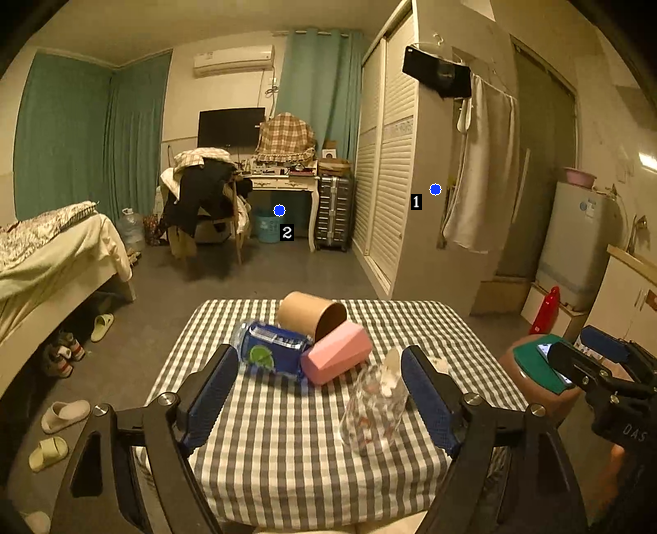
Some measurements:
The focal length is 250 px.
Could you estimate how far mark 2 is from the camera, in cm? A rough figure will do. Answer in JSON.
{"answer_cm": 257}
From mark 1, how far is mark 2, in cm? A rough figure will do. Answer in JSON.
{"answer_cm": 180}
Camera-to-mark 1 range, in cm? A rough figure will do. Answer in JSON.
{"answer_cm": 110}
